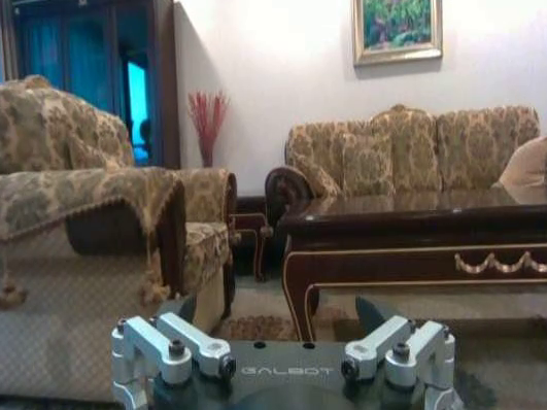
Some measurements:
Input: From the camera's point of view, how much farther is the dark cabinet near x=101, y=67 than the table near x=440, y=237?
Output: 1.94 m
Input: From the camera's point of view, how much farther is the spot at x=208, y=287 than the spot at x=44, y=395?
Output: 0.42 m
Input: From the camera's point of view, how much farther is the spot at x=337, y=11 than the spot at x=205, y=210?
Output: 1.28 m
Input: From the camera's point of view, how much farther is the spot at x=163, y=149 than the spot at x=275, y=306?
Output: 1.06 m
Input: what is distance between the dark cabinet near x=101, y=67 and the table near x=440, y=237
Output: 3.17 m
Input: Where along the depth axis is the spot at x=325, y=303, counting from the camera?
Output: 2.08 m
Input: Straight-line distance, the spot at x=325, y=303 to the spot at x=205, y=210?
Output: 0.85 m
